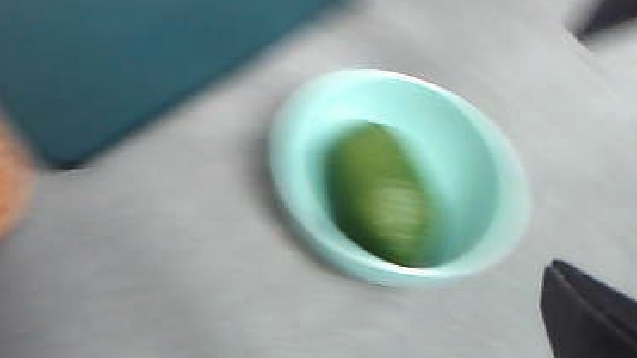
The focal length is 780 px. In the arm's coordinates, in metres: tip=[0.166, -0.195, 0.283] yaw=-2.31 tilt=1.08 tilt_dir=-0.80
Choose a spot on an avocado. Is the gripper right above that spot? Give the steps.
Avocado: pixel (377, 191)
Spot straight below the gripper: below the image
Offset right in the image: about 0.087 m
Offset up in the image: about 0.170 m
Image right, in the arm's axes = (cos(yaw), sin(yaw)) = (cos(-2.31), sin(-2.31)) = (-0.674, -0.739)
Image up, in the arm's axes = (-sin(yaw), cos(yaw)) = (0.739, -0.674)
Move = offset right * image right + offset up * image up = 0.087 * (-0.674, -0.739) + 0.170 * (0.739, -0.674) = (0.067, -0.179) m
Goal = tip + move = (0.166, -0.195) + (0.067, -0.179) = (0.233, -0.374) m
Length of the move = sqrt(0.067^2 + (-0.179)^2) = 0.191 m
Lined up (within 0.02 m)? 0.191 >= 0.02, so no
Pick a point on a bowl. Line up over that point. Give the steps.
Bowl: pixel (288, 150)
Spot straight below the gripper: below the image
Offset right in the image: about 0.042 m
Offset up in the image: about 0.195 m
Image right, in the arm's axes = (cos(yaw), sin(yaw)) = (cos(-2.31), sin(-2.31)) = (-0.674, -0.739)
Image up, in the arm's axes = (-sin(yaw), cos(yaw)) = (0.739, -0.674)
Move = offset right * image right + offset up * image up = 0.042 * (-0.674, -0.739) + 0.195 * (0.739, -0.674) = (0.116, -0.162) m
Goal = tip + move = (0.166, -0.195) + (0.116, -0.162) = (0.282, -0.357) m
Length of the move = sqrt(0.116^2 + (-0.162)^2) = 0.199 m
Lined up to begin with (within 0.02 m)? 0.199 >= 0.02, so no
